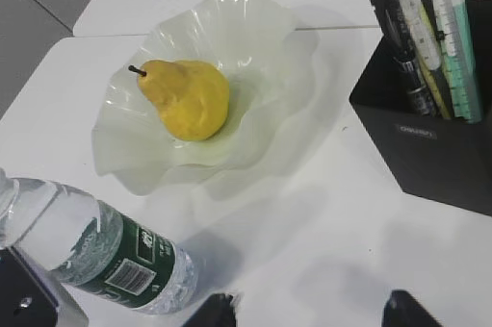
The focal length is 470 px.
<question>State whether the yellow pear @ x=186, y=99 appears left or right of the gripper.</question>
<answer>The answer is left.</answer>
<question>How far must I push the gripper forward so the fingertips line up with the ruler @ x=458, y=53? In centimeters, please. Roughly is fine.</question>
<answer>16 centimeters ahead.</answer>
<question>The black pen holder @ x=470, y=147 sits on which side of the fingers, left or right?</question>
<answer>Right, that's it.</answer>
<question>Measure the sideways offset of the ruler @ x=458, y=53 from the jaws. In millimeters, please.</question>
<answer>86 millimeters right to line up with the ruler @ x=458, y=53.</answer>
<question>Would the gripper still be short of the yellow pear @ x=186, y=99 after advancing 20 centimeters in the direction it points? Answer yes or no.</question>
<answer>yes</answer>
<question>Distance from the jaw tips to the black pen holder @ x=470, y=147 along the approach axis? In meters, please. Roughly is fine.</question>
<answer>Approximately 0.12 meters.</answer>
